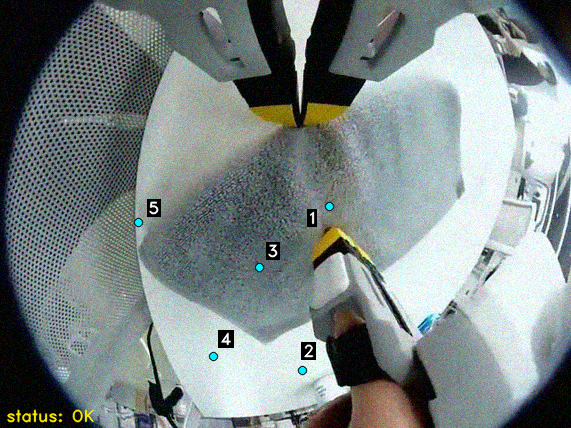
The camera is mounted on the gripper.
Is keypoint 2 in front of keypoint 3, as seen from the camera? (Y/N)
N
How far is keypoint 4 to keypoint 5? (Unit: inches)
9.4
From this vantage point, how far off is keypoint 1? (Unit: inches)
5.6
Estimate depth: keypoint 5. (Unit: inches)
4.5
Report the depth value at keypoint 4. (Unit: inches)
8.3
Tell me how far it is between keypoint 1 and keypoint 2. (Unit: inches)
16.3
